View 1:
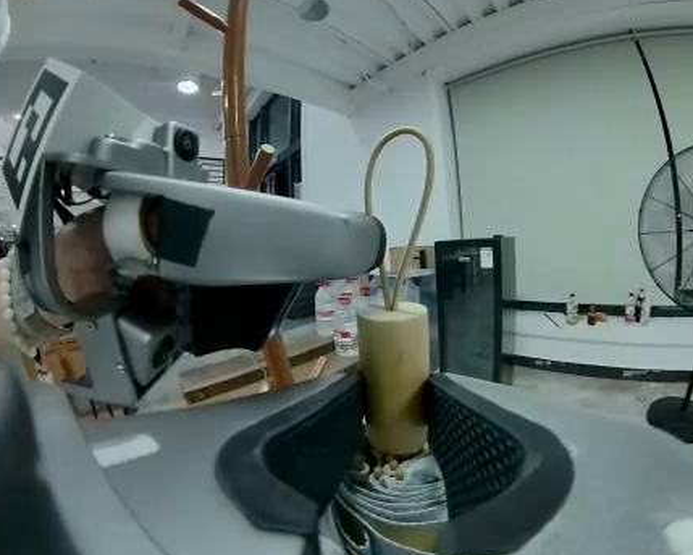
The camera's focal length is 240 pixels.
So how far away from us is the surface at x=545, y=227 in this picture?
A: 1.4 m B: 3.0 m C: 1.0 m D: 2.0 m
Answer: A
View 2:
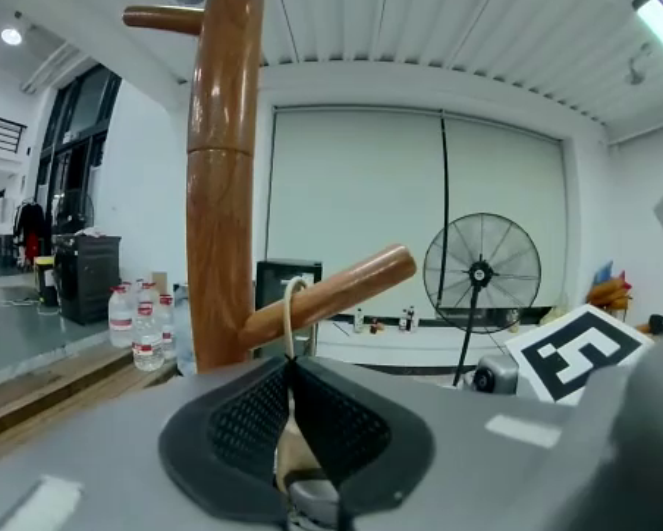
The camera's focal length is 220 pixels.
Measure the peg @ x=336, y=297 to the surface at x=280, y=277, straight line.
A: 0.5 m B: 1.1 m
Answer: B
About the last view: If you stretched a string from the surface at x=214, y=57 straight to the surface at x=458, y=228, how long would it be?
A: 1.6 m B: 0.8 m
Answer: A
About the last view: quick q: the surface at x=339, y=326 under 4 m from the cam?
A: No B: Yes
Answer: B
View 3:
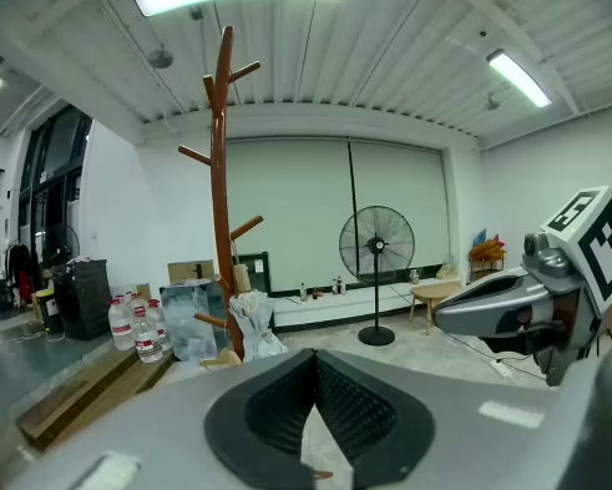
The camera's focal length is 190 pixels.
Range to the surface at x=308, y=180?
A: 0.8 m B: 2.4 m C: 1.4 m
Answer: B
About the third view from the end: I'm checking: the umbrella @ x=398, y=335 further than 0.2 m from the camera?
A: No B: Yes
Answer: A
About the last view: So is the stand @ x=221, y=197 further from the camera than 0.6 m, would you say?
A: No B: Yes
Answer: A
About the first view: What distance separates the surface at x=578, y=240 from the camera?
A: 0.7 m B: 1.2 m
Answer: B
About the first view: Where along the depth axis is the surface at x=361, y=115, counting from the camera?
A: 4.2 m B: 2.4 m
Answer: B
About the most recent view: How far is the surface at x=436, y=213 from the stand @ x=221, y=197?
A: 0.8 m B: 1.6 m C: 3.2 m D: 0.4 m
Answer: C
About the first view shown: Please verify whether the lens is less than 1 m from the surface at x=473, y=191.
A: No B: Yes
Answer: A
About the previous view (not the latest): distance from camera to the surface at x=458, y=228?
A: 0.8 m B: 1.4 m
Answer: B
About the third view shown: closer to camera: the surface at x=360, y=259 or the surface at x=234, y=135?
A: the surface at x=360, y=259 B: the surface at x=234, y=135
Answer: A
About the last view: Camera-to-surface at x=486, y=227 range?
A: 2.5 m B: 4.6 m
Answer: A
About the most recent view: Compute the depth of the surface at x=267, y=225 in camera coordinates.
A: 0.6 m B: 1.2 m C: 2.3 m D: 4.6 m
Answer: C
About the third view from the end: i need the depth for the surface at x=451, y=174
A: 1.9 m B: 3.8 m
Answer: A
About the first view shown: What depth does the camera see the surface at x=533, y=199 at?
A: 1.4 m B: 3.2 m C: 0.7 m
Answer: A
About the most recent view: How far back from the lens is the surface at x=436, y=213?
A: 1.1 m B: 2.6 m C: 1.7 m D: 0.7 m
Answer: B
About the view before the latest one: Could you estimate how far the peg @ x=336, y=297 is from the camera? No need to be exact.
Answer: 0.1 m
